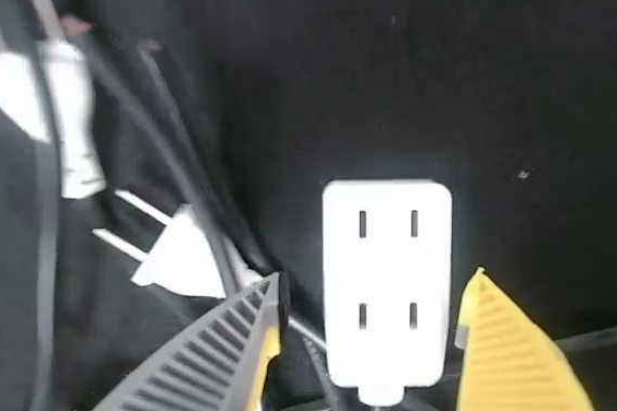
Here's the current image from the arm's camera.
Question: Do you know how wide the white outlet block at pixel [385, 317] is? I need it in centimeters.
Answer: I'd put it at 2.8 cm.

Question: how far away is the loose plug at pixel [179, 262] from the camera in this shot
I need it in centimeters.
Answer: Roughly 12.5 cm.

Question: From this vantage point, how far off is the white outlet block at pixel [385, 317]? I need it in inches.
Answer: That's 4.3 in.

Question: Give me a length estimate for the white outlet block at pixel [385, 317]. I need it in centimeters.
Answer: Estimated 5.1 cm.

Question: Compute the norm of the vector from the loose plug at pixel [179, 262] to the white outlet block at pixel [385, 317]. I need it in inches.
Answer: Looks like 2.1 in.

